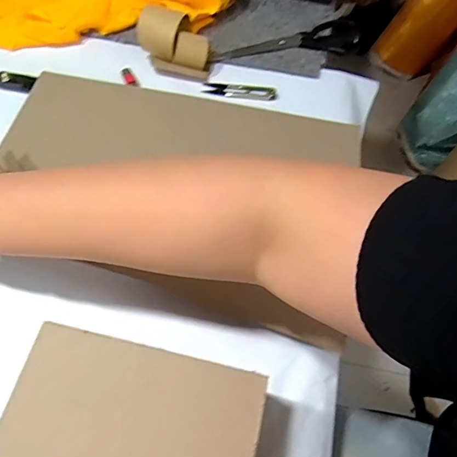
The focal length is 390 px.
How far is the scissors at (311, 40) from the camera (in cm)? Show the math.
Opposite edges: (208, 62), (354, 24)
Physical span across the view ≈ 22.4 cm
Apparent span = √((354 − 208)² + (62 − 24)²) = 151 px
Distance = focal length × physical span / apparent span = 390 × 22.4 / 151 = 57.9 cm
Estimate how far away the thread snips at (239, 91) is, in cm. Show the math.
Opposite edges: (203, 88), (277, 95)
Physical span across the view ≈ 10.4 cm
Apparent span = √((277 − 203)² + (95 − 88)²) = 74 px
Distance = focal length × physical span / apparent span = 390 × 10.4 / 74 = 54.8 cm
